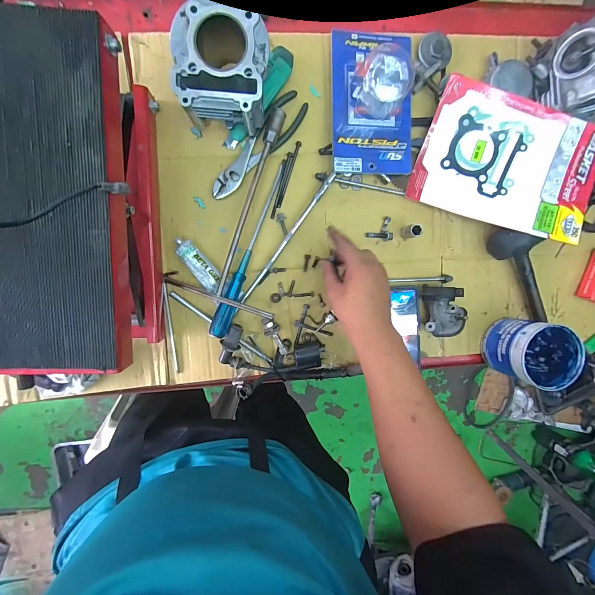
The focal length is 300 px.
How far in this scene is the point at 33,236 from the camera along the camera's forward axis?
0.295 meters

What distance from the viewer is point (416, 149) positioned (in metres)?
0.489

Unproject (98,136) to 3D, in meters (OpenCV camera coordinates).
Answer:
(-0.199, -0.161, 0.296)

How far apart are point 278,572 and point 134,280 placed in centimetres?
37.7

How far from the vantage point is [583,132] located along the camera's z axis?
1.544 ft

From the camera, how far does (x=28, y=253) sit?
300mm

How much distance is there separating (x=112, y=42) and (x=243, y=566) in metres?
0.472

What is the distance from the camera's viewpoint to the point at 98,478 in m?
0.406

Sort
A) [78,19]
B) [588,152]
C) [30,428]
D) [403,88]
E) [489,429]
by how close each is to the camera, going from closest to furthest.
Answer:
1. [78,19]
2. [403,88]
3. [588,152]
4. [30,428]
5. [489,429]

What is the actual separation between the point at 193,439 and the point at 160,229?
32.2 centimetres

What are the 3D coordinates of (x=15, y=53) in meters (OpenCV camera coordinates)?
(-0.265, -0.230, 0.279)

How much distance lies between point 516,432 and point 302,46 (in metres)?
1.726

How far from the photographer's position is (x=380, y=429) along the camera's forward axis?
347mm

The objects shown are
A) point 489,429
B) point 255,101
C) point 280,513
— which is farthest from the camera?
point 489,429

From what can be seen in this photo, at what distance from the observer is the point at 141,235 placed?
0.424 metres

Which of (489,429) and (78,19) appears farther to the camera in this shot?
(489,429)

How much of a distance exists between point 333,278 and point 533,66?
0.462 metres

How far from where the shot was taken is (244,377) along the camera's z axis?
497 millimetres

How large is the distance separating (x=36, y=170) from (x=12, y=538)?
1.739 meters

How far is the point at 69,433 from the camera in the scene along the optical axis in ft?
3.969

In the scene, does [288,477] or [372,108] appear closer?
[288,477]

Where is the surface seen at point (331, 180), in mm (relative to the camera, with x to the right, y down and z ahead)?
(53, -182, 462)

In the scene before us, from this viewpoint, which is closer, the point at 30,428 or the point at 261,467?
the point at 261,467
